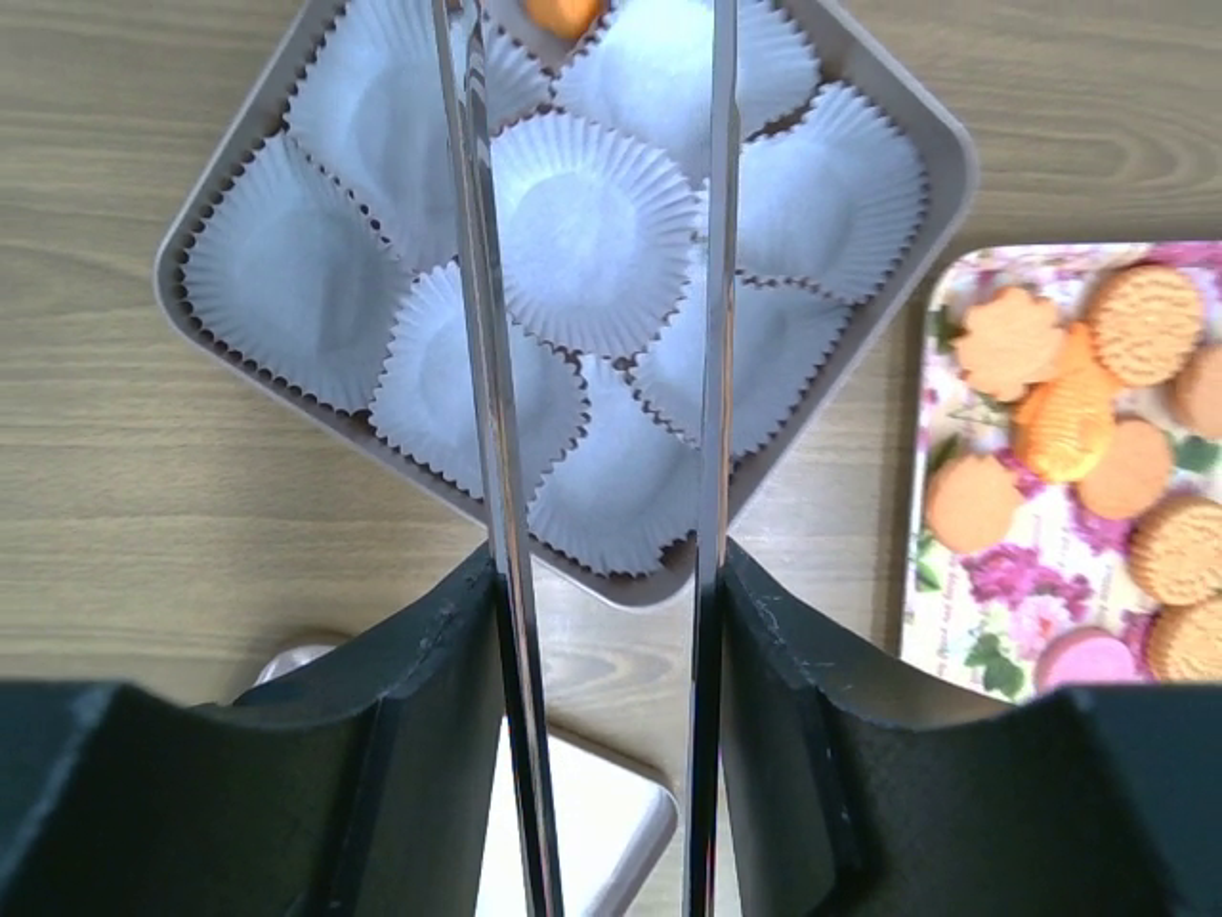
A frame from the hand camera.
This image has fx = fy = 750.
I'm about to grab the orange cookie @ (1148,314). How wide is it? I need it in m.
roughly 0.046 m
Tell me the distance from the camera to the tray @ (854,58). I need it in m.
roughly 0.228 m
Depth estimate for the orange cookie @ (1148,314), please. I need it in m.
roughly 0.293 m
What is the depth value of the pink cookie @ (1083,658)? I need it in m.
roughly 0.331 m
